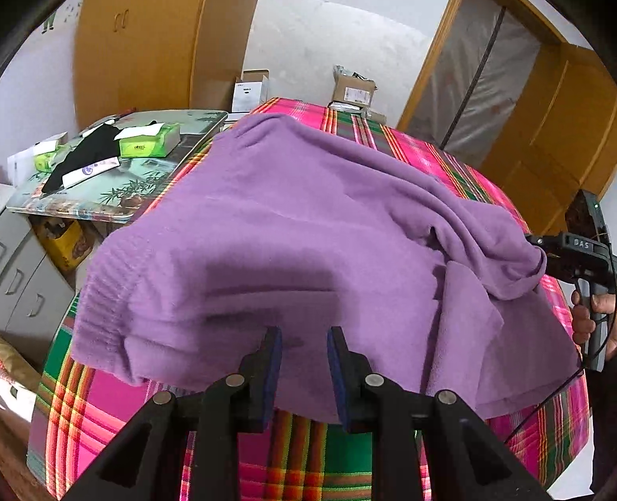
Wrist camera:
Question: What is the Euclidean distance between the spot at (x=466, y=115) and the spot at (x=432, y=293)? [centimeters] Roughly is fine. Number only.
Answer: 175

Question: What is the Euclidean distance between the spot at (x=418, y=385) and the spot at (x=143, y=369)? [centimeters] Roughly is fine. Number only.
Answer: 15

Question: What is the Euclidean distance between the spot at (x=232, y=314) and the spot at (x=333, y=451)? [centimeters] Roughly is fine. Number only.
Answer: 9

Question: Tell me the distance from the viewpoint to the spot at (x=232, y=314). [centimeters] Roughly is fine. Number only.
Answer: 12

